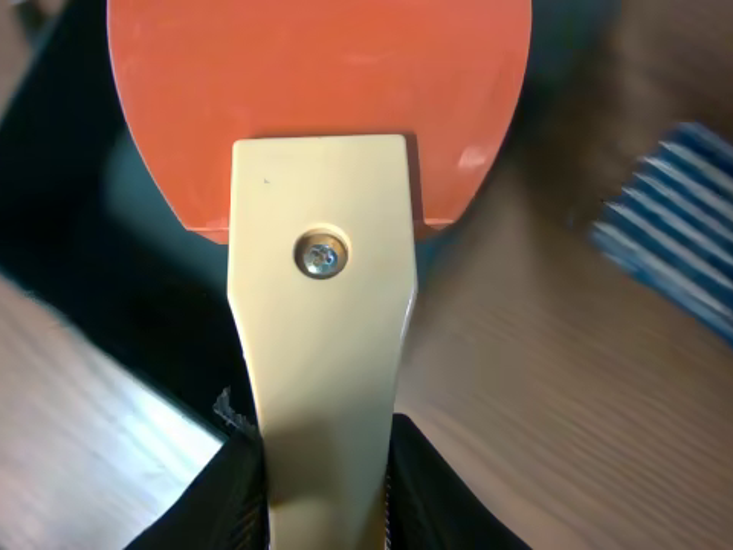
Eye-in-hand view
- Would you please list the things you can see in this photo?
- There is a cream and orange tool-like object, black gripper fingers, a dark container, and a blue and white striped item on a wooden surface.
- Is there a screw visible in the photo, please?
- Yes, there is.
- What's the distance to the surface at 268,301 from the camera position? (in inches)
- From the lens, the surface at 268,301 is about 3.0 inches away.
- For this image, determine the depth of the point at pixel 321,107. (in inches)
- From the lens, the point at pixel 321,107 is about 3.1 inches away.
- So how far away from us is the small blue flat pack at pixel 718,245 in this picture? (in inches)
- Seen from the camera, the small blue flat pack at pixel 718,245 lies at a depth of 10.4 inches.
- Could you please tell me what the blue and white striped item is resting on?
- A brown wooden surface
